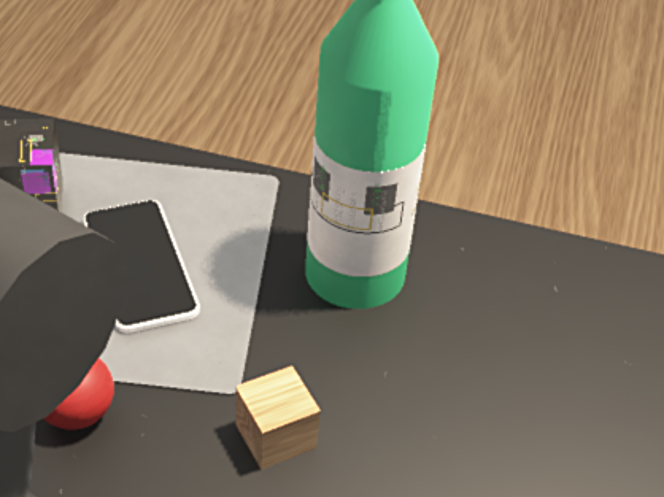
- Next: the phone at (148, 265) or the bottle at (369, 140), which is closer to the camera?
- the bottle
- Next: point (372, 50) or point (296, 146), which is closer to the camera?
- point (372, 50)
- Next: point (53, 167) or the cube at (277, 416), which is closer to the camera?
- the cube at (277, 416)
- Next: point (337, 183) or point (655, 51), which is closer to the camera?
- point (337, 183)
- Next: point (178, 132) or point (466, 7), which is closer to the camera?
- point (178, 132)
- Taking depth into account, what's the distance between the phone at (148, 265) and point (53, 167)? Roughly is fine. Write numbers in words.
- twelve centimetres
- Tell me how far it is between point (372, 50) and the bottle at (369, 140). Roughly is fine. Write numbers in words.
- seven centimetres
